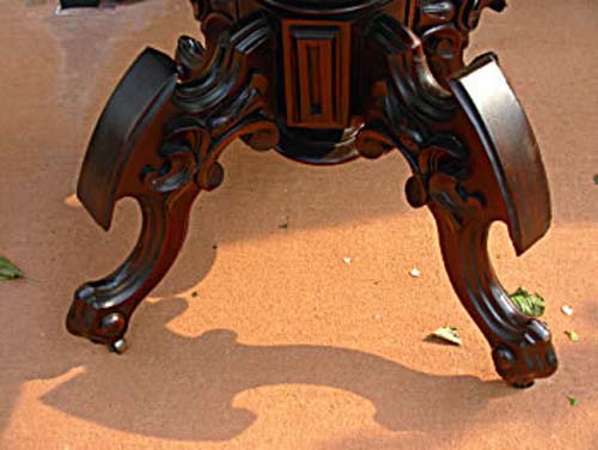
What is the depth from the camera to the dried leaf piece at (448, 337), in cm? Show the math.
Edges: (432, 332), (462, 344)
Actual size across the view ≈ 4.0 cm
Apparent size = sqrt((462 - 432)^2 + (344 - 332)^2) = 32 px
Focal length ≈ 1390 px
Depth = focal length * actual size / apparent size = 1390 * 4.0 / 32 = 173.8 cm
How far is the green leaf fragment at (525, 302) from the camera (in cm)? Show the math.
Edges: (509, 294), (545, 309)
Actual size across the view ≈ 4.9 cm
Apparent size = sqrt((545 - 509)^2 + (309 - 294)^2) = 39 px
Depth = focal length * actual size / apparent size = 1390 * 4.9 / 39 = 174.6 cm
